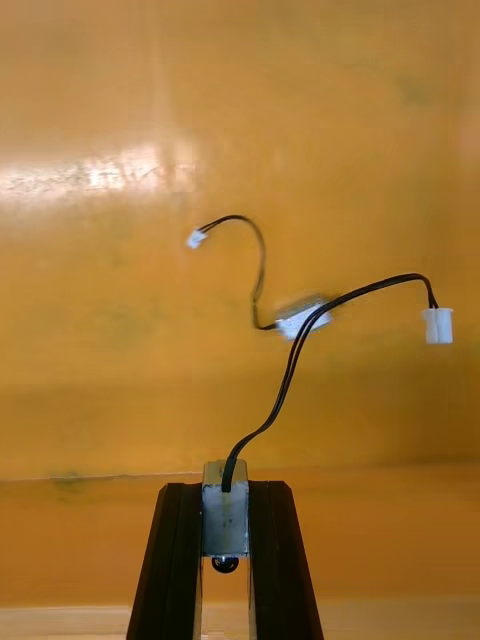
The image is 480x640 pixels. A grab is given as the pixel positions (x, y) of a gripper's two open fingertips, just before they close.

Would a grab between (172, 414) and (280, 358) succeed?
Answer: No

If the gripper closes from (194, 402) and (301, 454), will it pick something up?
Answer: No

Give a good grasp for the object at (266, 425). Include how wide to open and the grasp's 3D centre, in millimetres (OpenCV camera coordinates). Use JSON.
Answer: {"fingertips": [[202, 422], [297, 427]], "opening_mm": 46, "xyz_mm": [9, 55, 188]}

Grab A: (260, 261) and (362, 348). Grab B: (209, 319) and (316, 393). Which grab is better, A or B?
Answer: A

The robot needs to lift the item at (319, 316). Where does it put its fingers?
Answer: [[278, 281], [335, 338]]

